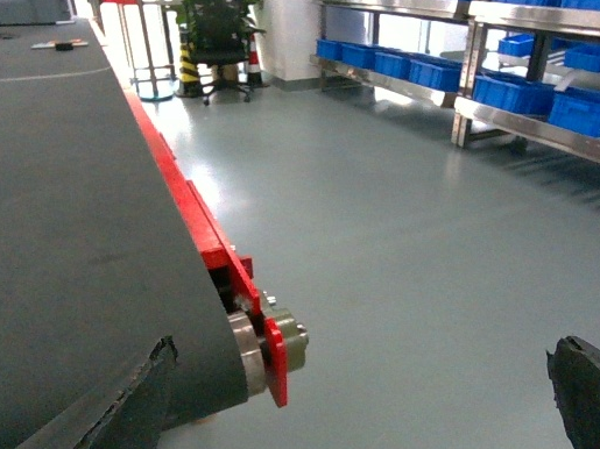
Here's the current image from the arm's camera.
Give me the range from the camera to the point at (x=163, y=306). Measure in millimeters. Its depth is about 456 millimeters.
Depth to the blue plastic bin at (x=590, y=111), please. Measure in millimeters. I'd estimate 2340 millimeters.
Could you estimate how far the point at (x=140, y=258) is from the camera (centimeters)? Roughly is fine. About 53 centimeters from the camera.
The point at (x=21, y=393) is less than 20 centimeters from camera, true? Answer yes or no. No
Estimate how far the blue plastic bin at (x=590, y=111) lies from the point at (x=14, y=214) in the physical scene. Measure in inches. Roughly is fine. Roughly 102 inches.
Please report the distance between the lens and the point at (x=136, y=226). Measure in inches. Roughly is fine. Somewhere near 24 inches.
